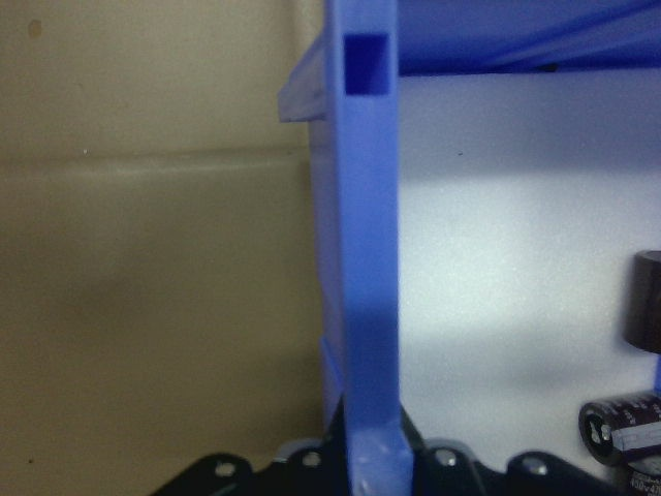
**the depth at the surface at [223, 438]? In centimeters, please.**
27cm

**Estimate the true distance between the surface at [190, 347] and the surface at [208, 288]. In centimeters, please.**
3cm

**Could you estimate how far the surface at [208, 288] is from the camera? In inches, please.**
10in

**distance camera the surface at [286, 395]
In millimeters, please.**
270mm

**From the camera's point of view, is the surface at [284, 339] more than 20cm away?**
yep

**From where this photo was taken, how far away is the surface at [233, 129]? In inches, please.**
9in

